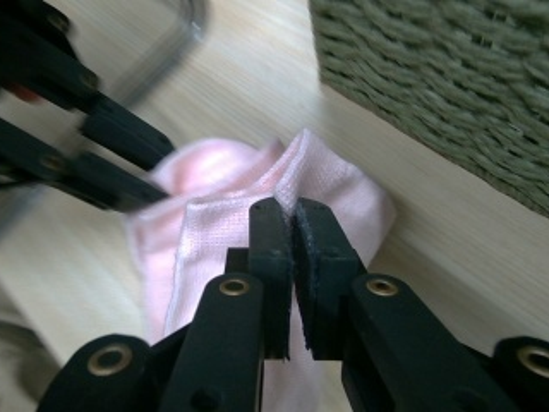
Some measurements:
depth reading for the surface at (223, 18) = 20.2cm
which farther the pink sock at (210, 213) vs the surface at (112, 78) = the surface at (112, 78)
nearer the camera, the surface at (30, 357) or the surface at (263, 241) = the surface at (263, 241)
